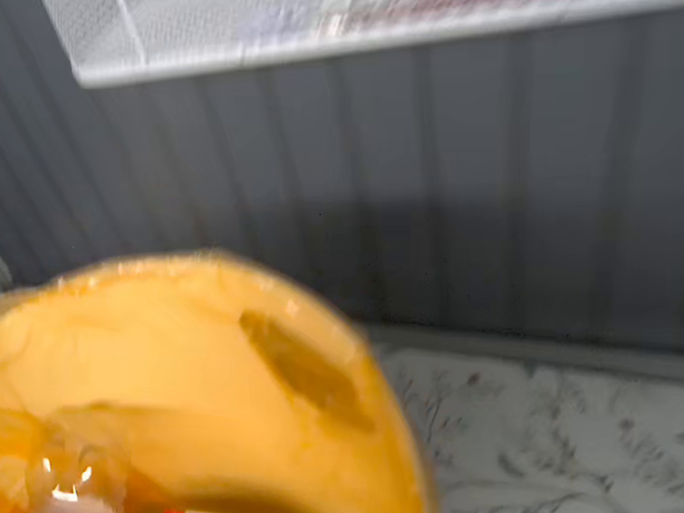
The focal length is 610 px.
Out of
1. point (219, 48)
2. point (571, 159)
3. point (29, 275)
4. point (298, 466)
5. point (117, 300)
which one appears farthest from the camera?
point (29, 275)

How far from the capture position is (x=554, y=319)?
0.620 m

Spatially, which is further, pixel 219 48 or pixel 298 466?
pixel 298 466

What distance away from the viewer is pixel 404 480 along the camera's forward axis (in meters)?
0.220

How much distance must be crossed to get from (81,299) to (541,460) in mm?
382

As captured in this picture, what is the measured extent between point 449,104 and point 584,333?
244 millimetres

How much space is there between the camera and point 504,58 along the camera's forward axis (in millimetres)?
460

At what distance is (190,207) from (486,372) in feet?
0.991

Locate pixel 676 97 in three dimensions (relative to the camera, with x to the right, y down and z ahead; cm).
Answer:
(18.4, -8.8, 46.4)

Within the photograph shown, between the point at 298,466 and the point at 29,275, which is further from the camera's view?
the point at 29,275

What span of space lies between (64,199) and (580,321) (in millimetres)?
514

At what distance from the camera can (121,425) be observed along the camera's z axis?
36.8 centimetres

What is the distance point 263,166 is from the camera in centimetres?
56.2

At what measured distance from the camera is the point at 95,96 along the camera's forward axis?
0.541 metres

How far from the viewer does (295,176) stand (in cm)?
56.4

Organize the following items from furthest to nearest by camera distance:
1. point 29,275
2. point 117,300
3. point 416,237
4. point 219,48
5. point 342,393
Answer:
point 29,275 → point 416,237 → point 219,48 → point 117,300 → point 342,393

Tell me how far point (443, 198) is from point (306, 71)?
0.487ft

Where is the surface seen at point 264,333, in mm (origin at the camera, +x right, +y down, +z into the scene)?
(-39, 35, 304)

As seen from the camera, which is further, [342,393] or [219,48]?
[219,48]

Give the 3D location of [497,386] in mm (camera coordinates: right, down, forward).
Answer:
(118, 104, 589)

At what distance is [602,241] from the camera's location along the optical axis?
1.807 ft

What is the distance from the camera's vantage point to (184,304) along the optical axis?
0.320 m

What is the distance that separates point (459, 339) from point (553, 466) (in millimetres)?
131
